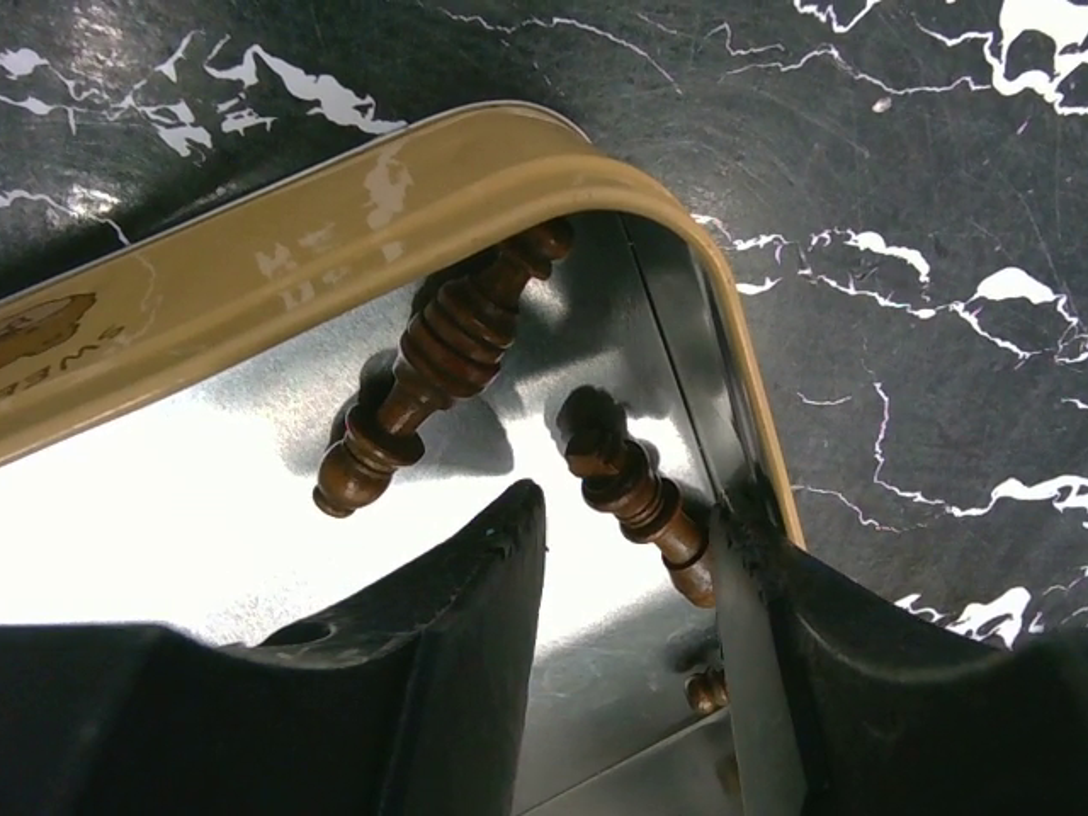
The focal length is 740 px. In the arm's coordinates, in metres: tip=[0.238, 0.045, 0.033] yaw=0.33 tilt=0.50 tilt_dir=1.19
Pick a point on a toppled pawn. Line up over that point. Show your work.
Toppled pawn: pixel (629, 492)
Going straight down, the gripper lands at: (622, 502)
Offset right in the image: about 0.001 m
Offset up in the image: about 0.004 m
Image right, in the arm's axes = (cos(yaw), sin(yaw)) = (cos(0.33), sin(0.33)) = (0.946, 0.324)
Image up, in the arm's axes = (-sin(yaw), cos(yaw)) = (-0.324, 0.946)
Move = offset right * image right + offset up * image up = 0.001 * (0.946, 0.324) + 0.004 * (-0.324, 0.946) = (0.000, 0.004) m
Target = tip + move = (0.238, 0.045) + (0.000, 0.004) = (0.238, 0.049) m
Distance to move = sqrt(0.000^2 + 0.004^2) = 0.004 m
Lined up already (within 0.02 m)? 0.004 < 0.02, so yes
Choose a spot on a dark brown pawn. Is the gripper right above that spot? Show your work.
Dark brown pawn: pixel (459, 332)
Going straight down, the gripper lands at: (622, 502)
Offset right in the image: about -0.028 m
Offset up in the image: about 0.041 m
Image right, in the arm's axes = (cos(yaw), sin(yaw)) = (cos(0.33), sin(0.33)) = (0.946, 0.324)
Image up, in the arm's axes = (-sin(yaw), cos(yaw)) = (-0.324, 0.946)
Move = offset right * image right + offset up * image up = -0.028 * (0.946, 0.324) + 0.041 * (-0.324, 0.946) = (-0.040, 0.030) m
Target = tip + move = (0.238, 0.045) + (-0.040, 0.030) = (0.198, 0.075) m
Distance to move = sqrt((-0.040)^2 + 0.030^2) = 0.050 m
Lined up (within 0.02 m)? 0.050 >= 0.02, so no
